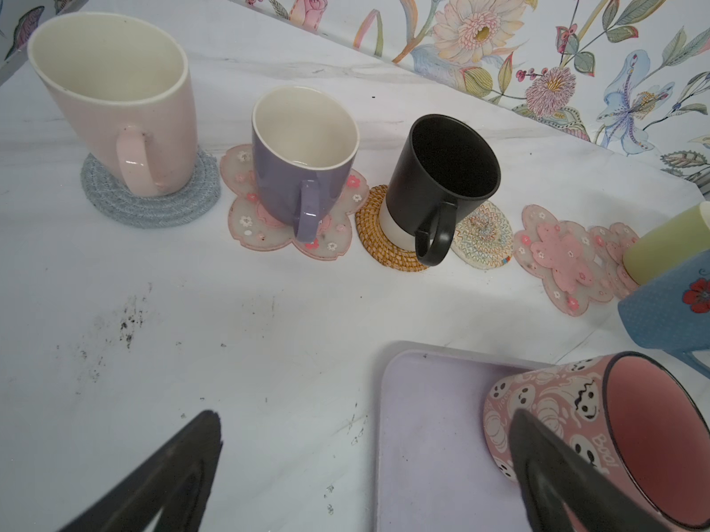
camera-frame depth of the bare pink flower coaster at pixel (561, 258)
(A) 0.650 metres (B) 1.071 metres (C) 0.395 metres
(C)
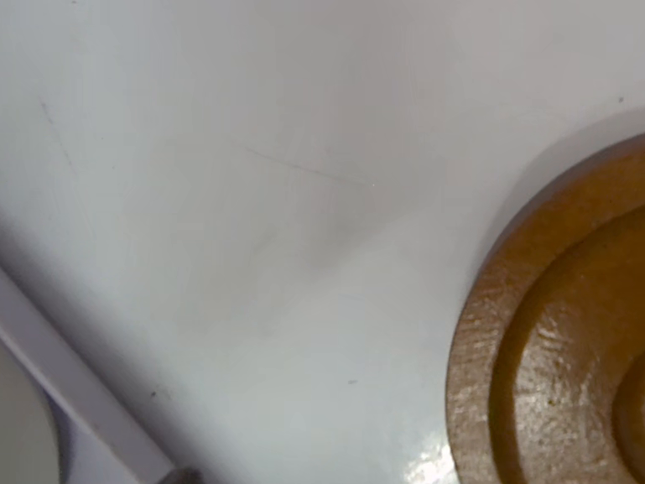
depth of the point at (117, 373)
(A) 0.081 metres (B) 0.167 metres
(B)
